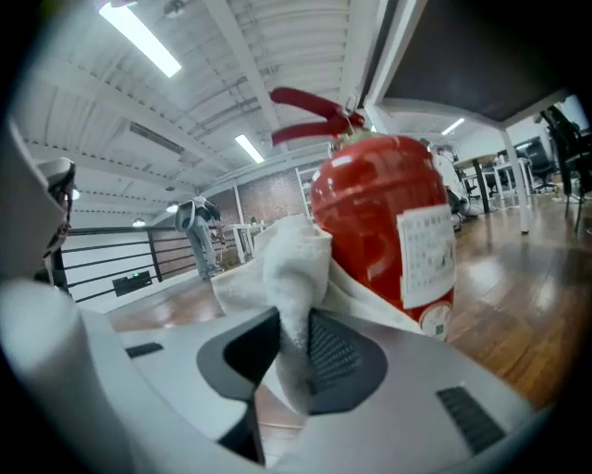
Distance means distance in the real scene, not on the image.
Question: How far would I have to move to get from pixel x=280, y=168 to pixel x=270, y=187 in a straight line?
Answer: Somewhere around 0.67 m.

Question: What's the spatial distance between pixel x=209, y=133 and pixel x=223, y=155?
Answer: It's about 0.93 m.

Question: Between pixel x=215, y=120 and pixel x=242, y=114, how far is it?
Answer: Looks like 0.55 m.

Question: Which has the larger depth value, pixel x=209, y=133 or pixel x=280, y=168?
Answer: Pixel x=280, y=168 is deeper.

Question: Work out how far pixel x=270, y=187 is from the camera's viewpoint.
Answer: The camera is 4.12 m from pixel x=270, y=187.

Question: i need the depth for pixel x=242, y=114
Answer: Its depth is about 2.16 m.

